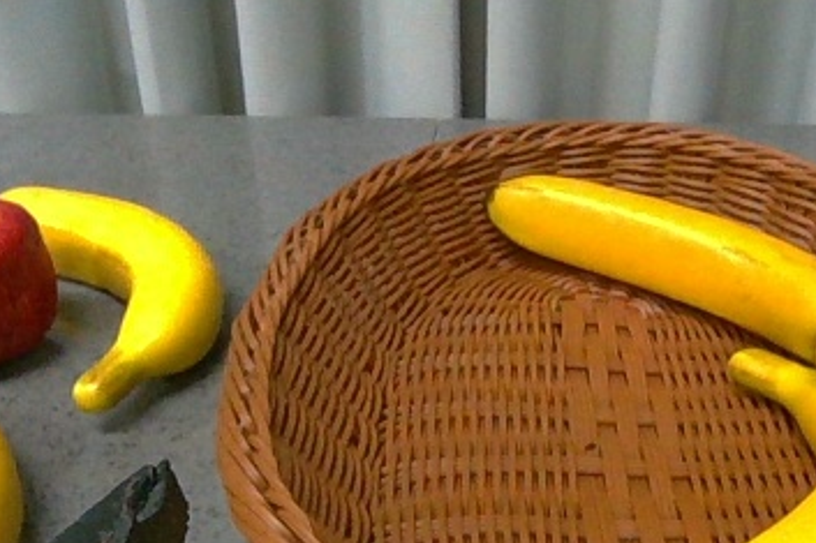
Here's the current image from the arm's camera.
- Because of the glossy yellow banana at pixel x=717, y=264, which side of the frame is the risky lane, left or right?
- Right
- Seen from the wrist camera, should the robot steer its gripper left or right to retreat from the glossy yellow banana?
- Left
